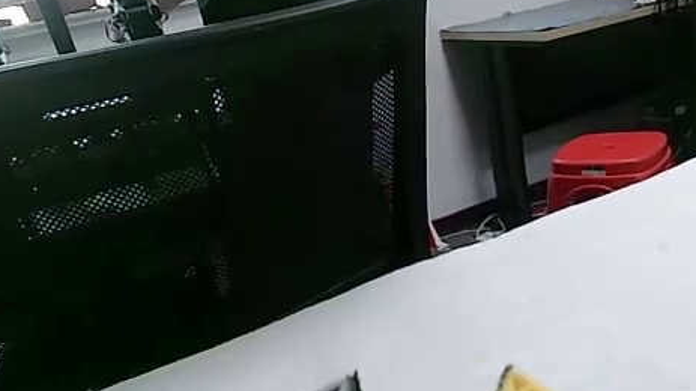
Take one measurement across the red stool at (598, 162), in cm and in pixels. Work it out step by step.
Physical size ~ 31.7 cm
Endpoints: (549, 179), (667, 140)
Apparent size = sqrt((667 - 549)**2 + (179 - 140)**2) = 124 px
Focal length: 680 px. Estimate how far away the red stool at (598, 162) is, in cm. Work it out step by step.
Distance from the camera = focal length * physical size / apparent size = 680 * 31.7 / 124 = 173.8 cm
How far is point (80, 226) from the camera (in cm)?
49.4
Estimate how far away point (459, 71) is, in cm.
232.9
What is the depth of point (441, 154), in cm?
237.0
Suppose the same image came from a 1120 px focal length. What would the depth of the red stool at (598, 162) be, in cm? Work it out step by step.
Distance from the camera = focal length * physical size / apparent size = 1120 * 31.7 / 124 = 286.3 cm
